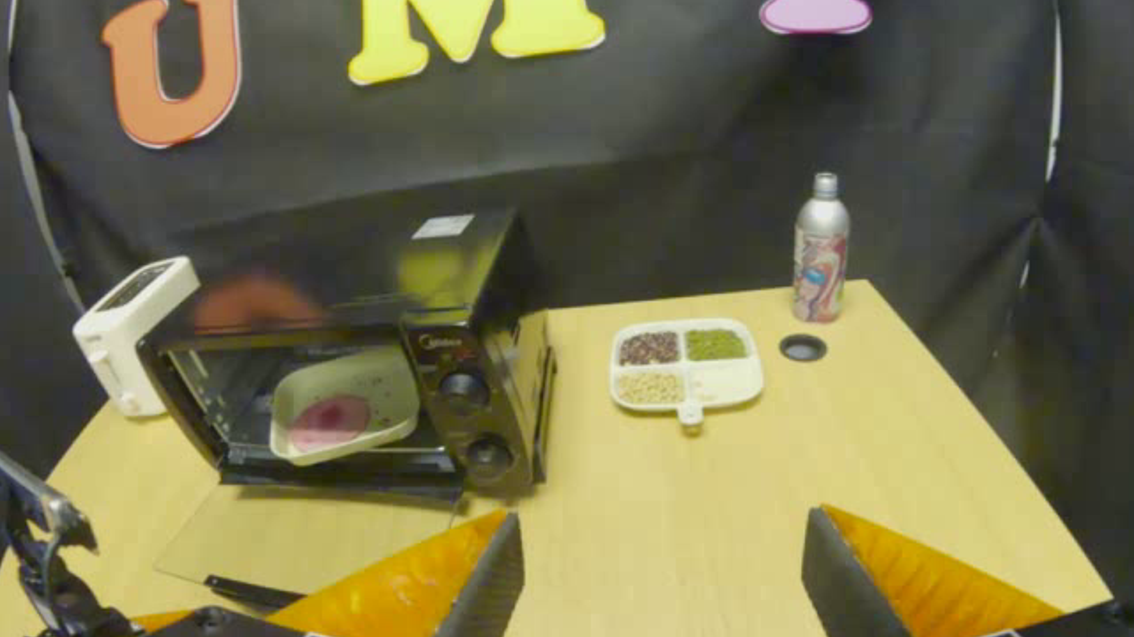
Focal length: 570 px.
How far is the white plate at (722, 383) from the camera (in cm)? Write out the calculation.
True size ≈ 15.9 cm
Opposite edges: (609, 372), (761, 372)
Apparent size = 761 − 609 = 152 px
Depth = focal length × true size / apparent size = 570 × 15.9 / 152 = 59.6 cm
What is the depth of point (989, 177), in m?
0.736
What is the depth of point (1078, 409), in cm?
68.9
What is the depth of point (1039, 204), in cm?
75.4
